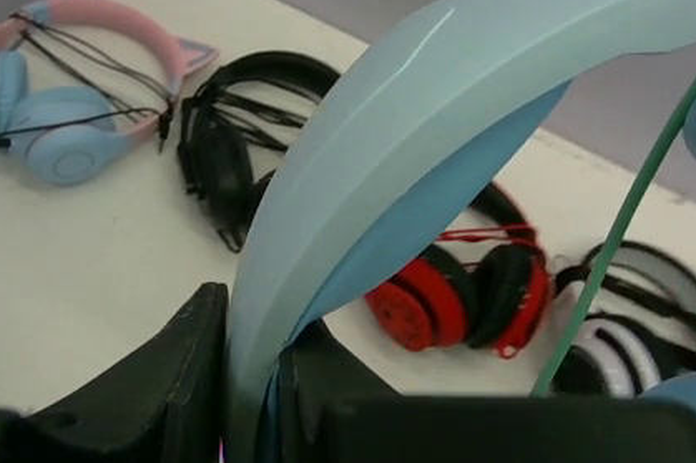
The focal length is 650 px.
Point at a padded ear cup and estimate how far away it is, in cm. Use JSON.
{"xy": [502, 272], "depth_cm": 49.8}
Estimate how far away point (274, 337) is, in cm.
10.5
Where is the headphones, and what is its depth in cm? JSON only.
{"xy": [436, 302], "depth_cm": 47.9}
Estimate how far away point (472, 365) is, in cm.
54.4
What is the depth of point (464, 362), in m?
0.545
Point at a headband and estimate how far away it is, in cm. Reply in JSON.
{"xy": [444, 98], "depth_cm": 8.5}
